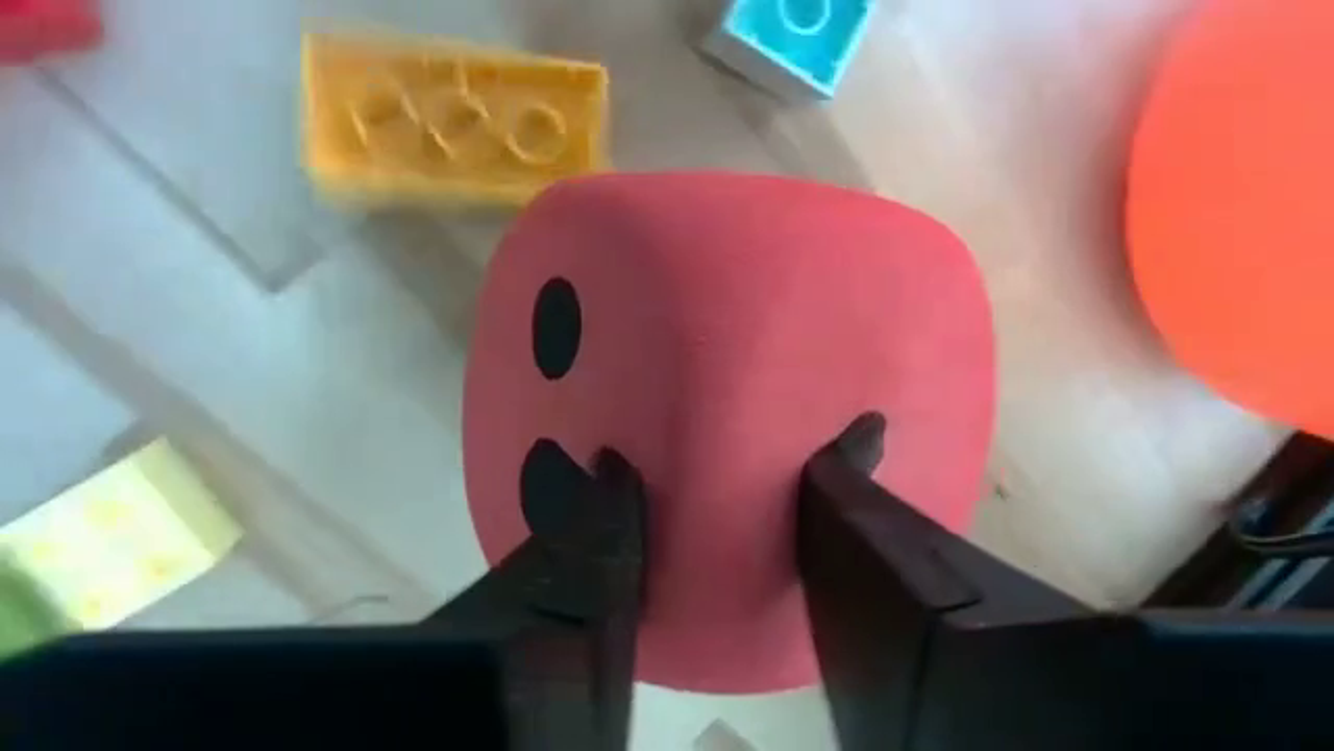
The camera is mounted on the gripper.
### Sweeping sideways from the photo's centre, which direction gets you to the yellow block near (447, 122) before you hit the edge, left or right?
Left.

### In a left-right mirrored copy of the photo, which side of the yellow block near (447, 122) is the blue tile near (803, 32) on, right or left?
Left.

